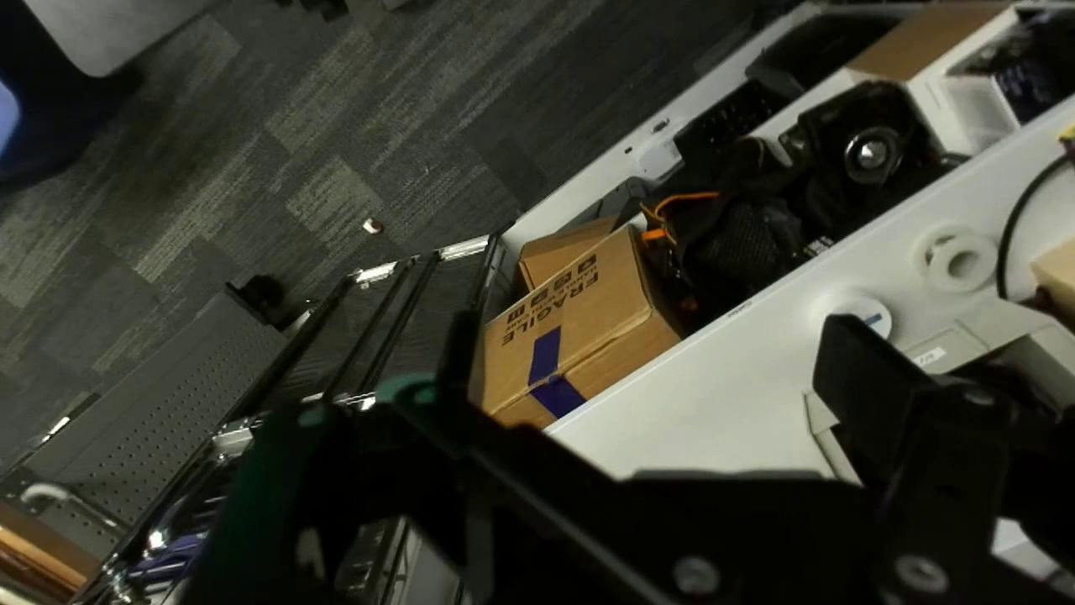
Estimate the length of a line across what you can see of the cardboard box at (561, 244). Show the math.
True size ~ 18.5 cm
Edge pixels: (521, 272), (598, 219)
Size in the image = sqrt((598 - 521)**2 + (272 - 219)**2) = 93 px
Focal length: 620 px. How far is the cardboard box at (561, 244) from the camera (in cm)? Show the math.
Distance = focal length * true size / size in the image = 620 * 18.5 / 93 = 123.3 cm
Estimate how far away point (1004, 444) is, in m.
0.097
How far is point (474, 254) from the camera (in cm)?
148.3
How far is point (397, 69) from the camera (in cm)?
157.8
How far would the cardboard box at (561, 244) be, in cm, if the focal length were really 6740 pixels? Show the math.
Distance = focal length * true size / size in the image = 6740 * 18.5 / 93 = 1340.8 cm
